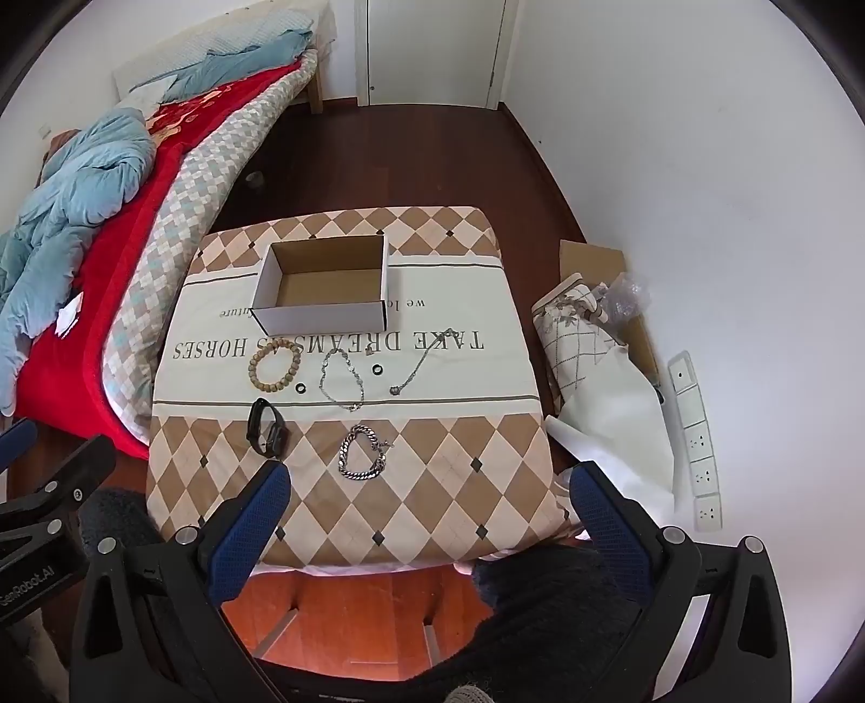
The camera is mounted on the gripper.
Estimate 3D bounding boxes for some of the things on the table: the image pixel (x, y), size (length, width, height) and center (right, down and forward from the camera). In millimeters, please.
white cardboard box: [336, 284], [190, 141, 67], [-157, -95, 452] mm

